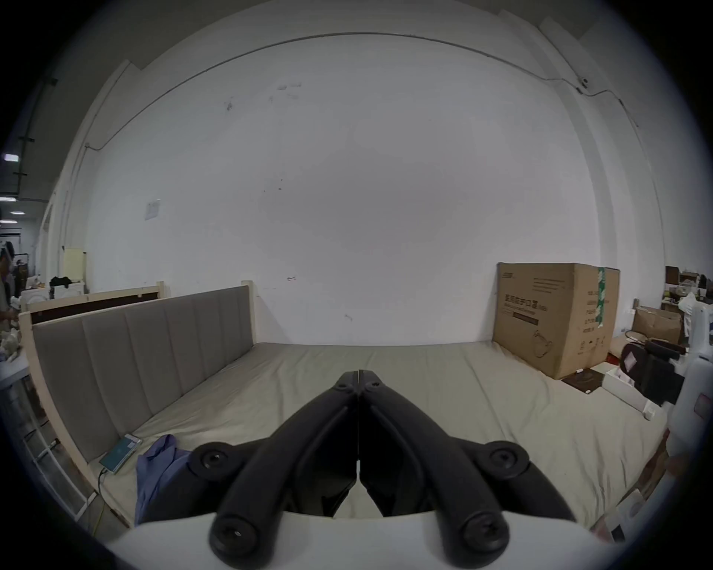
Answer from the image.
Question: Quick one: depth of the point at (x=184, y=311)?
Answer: Depth: 606 mm.

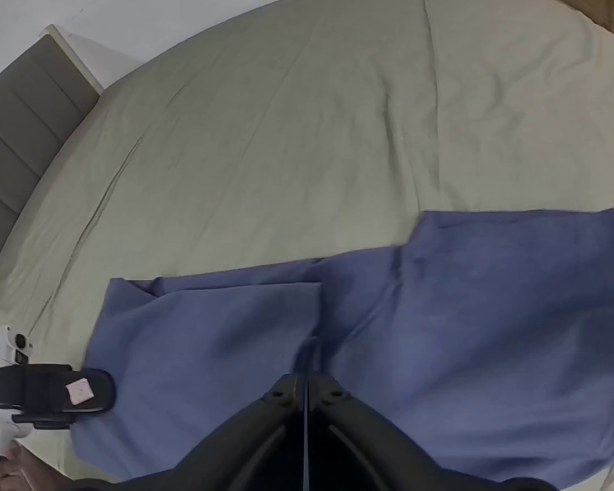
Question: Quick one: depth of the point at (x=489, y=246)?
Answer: Depth: 197 mm.

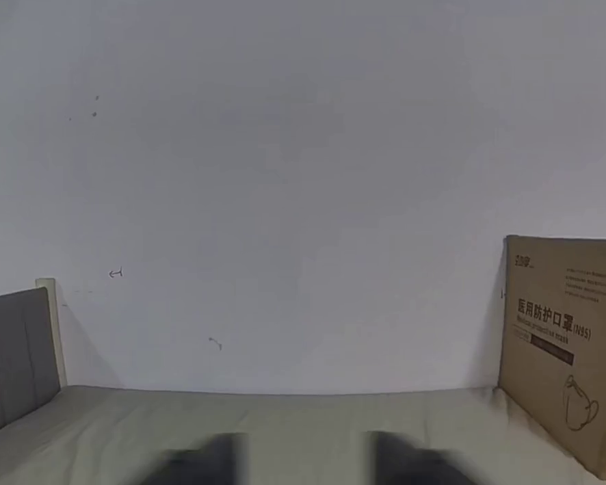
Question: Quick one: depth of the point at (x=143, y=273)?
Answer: Depth: 1167 mm.

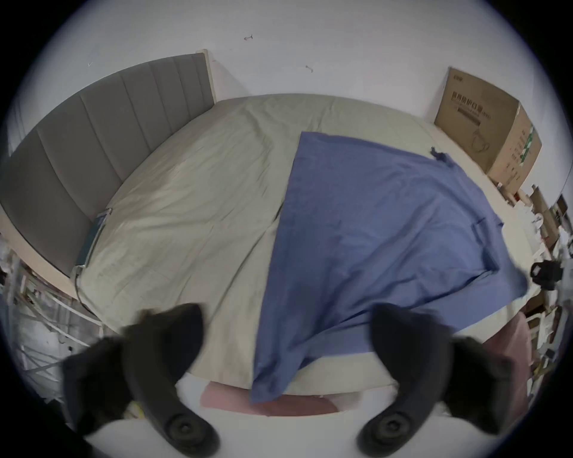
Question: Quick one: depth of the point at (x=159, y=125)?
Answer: Depth: 439 mm.

